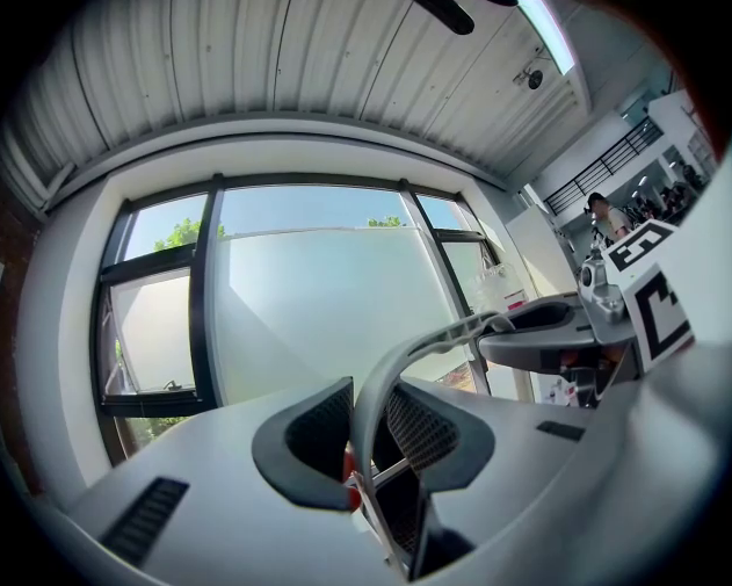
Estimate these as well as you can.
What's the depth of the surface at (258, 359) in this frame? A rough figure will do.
79 cm
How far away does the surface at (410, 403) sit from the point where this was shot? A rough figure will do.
8 cm
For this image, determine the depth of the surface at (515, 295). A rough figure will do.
63 cm
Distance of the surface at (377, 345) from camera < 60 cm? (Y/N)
N
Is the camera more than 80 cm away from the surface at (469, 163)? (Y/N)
Y
